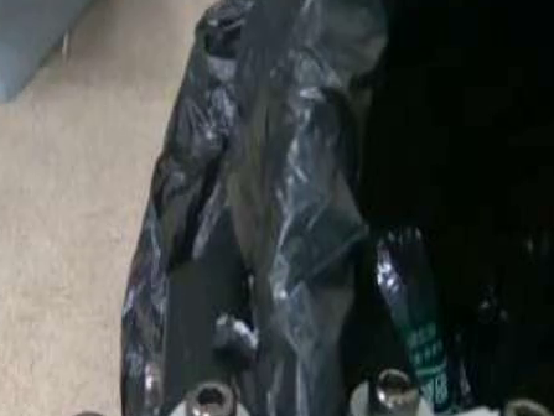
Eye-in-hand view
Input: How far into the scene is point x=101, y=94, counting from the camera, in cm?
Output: approximately 59.2 cm
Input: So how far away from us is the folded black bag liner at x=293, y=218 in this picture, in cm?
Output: approximately 10.3 cm
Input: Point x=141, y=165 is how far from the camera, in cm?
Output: approximately 55.0 cm
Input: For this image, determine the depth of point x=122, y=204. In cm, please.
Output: approximately 52.7 cm
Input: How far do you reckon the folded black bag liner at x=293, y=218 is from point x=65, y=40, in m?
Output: approximately 0.588 m
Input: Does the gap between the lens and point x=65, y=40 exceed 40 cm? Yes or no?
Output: yes
